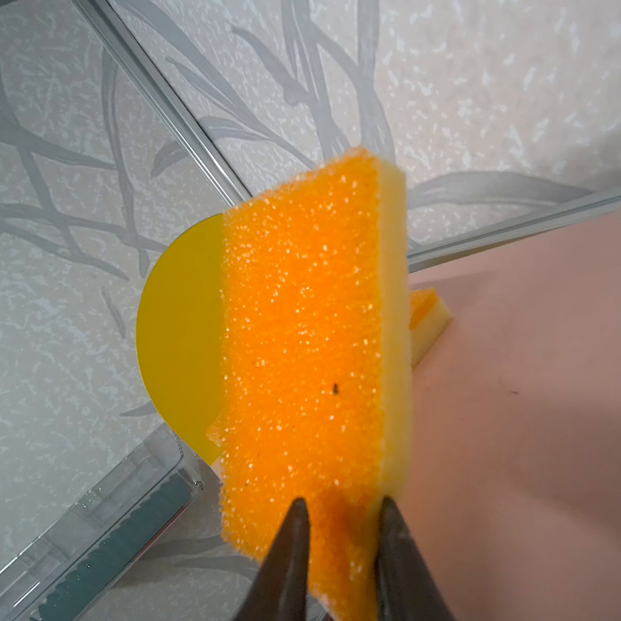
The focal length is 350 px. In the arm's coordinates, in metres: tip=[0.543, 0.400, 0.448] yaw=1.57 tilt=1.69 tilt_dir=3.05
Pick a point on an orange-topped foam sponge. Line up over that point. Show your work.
Orange-topped foam sponge: pixel (312, 428)
Where the gripper would land: (341, 520)
Error right in the picture ≈ 0.002 m
Error up in the picture ≈ 0.017 m
Picture right, in the arm's axes = (cos(yaw), sin(yaw)) = (cos(1.57), sin(1.57)) = (0.001, 1.000)
Picture up, in the arm's axes = (-sin(yaw), cos(yaw)) = (-1.000, 0.001)
Move = error right · picture right + error up · picture up = 0.002 · (0.001, 1.000) + 0.017 · (-1.000, 0.001) = (-0.017, 0.002) m
Target = tip + move = (0.543, 0.400) + (-0.017, 0.002) = (0.526, 0.402) m
Distance to move = √((-0.017)² + 0.002²) = 0.017 m
Already lined up (within 0.02 m)? 0.017 < 0.02, so yes
